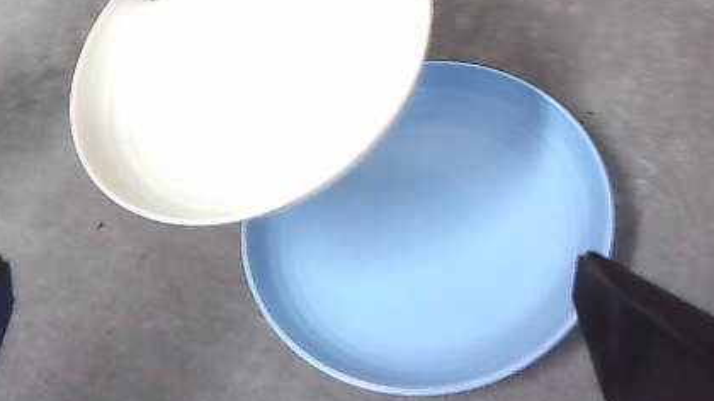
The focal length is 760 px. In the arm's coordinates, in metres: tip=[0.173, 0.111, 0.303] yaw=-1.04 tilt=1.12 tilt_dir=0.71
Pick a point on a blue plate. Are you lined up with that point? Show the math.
Blue plate: pixel (449, 252)
Where the gripper would land if lowered straight down: below the picture
Offset right in the picture ≈ -0.004 m
Offset up in the picture ≈ 0.150 m
Picture right, in the arm's axes = (cos(yaw), sin(yaw)) = (cos(-1.04), sin(-1.04)) = (0.506, -0.862)
Picture up, in the arm's axes = (-sin(yaw), cos(yaw)) = (0.862, 0.506)
Move = offset right × picture right + offset up × picture up = -0.004 × (0.506, -0.862) + 0.150 × (0.862, 0.506) = (0.127, 0.079) m
New position = tip + move = (0.173, 0.111) + (0.127, 0.079) = (0.300, 0.190) m
Distance to move = √(0.127² + 0.079²) = 0.150 m
Lined up (within 0.02 m)? 0.150 ≥ 0.02, so no
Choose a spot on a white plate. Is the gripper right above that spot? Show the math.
White plate: pixel (254, 53)
Where the gripper would land if lowered straight down: below the picture
Offset right in the picture ≈ -0.079 m
Offset up in the picture ≈ 0.225 m
Picture right, in the arm's axes = (cos(yaw), sin(yaw)) = (cos(-1.04), sin(-1.04)) = (0.506, -0.862)
Picture up, in the arm's axes = (-sin(yaw), cos(yaw)) = (0.862, 0.506)
Move = offset right × picture right + offset up × picture up = -0.079 × (0.506, -0.862) + 0.225 × (0.862, 0.506) = (0.154, 0.182) m
New position = tip + move = (0.173, 0.111) + (0.154, 0.182) = (0.327, 0.293) m
Distance to move = √(0.154² + 0.182²) = 0.238 m
Lined up (within 0.02 m)? 0.238 ≥ 0.02, so no
